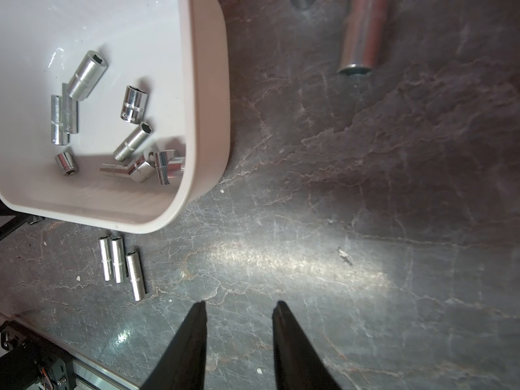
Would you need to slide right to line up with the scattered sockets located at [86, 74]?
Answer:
no
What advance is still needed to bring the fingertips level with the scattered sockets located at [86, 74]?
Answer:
17.3 centimeters
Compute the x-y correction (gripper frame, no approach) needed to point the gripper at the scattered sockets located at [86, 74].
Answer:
left: 14.6 centimeters / up: 8.8 centimeters
